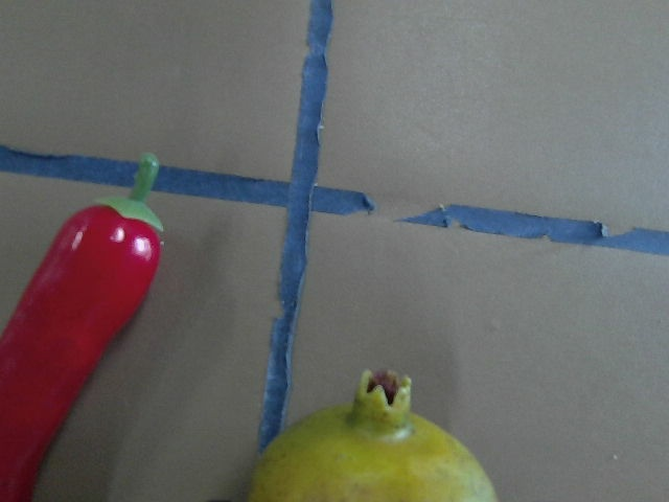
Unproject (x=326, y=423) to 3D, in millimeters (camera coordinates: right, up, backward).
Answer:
(-2, -47, -131)

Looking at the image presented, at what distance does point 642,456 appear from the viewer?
7.50 inches

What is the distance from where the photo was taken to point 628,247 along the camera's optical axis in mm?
201

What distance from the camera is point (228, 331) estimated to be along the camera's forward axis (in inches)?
7.02

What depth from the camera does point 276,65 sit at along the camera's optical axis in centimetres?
19.4

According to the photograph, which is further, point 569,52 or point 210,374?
point 569,52

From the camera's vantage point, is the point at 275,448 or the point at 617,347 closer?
the point at 275,448

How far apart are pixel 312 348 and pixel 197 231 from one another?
0.062 metres

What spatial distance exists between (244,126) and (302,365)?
9.5cm

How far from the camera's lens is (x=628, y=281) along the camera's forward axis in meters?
0.199

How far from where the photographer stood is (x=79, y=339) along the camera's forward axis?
15.0 cm

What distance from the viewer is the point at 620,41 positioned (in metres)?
0.213

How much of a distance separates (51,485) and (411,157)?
17.7cm

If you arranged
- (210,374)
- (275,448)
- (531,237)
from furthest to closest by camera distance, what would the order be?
(531,237) → (210,374) → (275,448)

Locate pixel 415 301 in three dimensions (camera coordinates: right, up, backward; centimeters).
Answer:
(3.1, -2.0, -18.8)

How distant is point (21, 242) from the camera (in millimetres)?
174

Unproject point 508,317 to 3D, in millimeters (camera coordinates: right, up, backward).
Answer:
(68, -27, -191)

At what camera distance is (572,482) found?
7.33 inches

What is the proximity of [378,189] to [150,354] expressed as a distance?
0.347 feet

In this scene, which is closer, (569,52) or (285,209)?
(285,209)

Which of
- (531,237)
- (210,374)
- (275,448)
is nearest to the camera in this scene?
(275,448)

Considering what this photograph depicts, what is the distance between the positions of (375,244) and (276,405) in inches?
2.80

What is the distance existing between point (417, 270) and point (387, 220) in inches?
0.91
